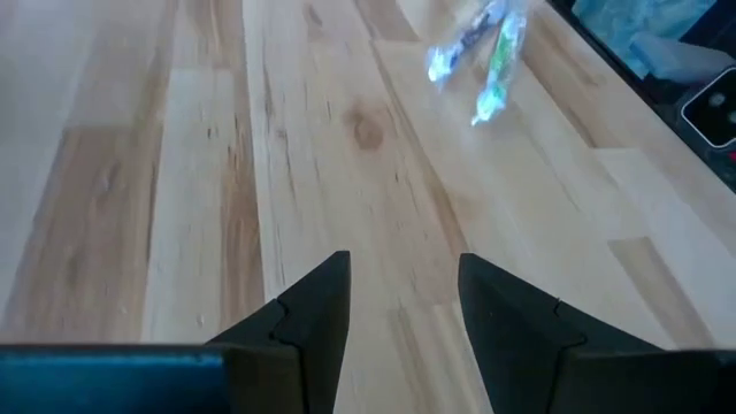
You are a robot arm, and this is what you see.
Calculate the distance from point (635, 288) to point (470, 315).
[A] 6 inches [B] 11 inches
A
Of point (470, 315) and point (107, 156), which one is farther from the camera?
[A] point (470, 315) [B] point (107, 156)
B
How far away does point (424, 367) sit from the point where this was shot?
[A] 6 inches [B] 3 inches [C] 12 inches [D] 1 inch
A
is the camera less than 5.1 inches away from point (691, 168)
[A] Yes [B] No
B
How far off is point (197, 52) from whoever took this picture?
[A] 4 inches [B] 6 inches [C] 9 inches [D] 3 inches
C
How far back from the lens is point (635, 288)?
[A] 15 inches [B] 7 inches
B
